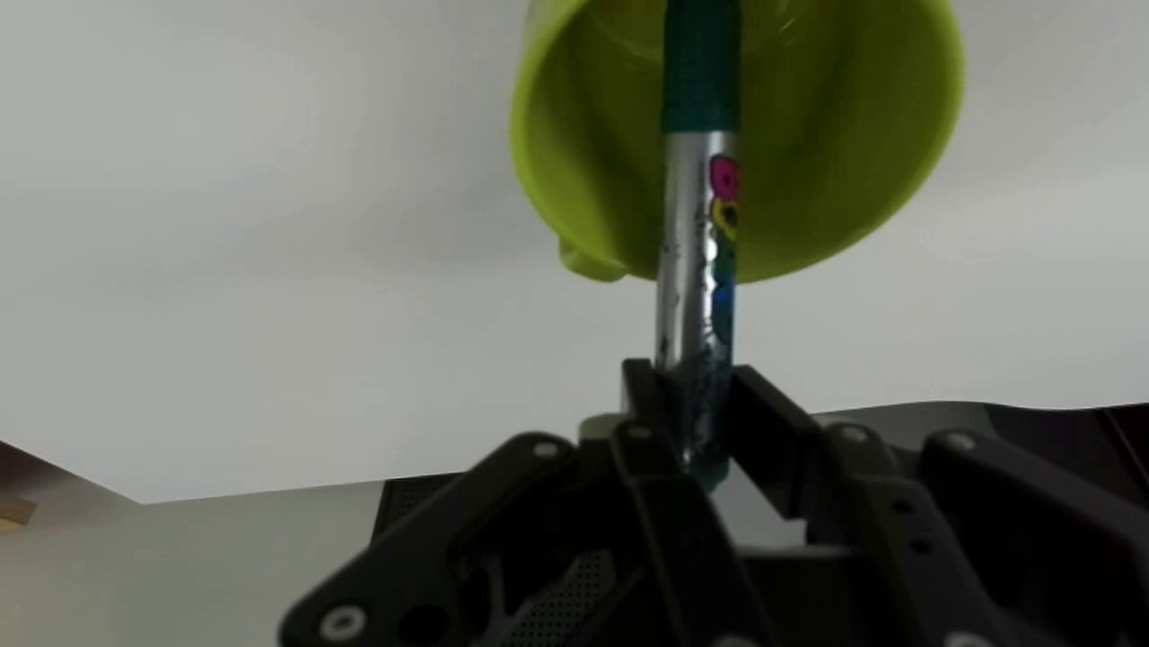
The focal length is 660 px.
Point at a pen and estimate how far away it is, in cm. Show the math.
Pixel: (695, 243)
Edge pixels: (661, 244), (733, 246)
Span in pixels = √((733 - 661)² + (246 - 244)²) = 72 px
Physical span ≈ 1.6 cm
Distance from the camera = focal length · physical span / span in pixels = 660 · 1.6 / 72 = 14.7 cm
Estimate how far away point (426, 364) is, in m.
0.385
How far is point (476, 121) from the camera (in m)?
0.247
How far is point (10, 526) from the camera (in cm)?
88.6
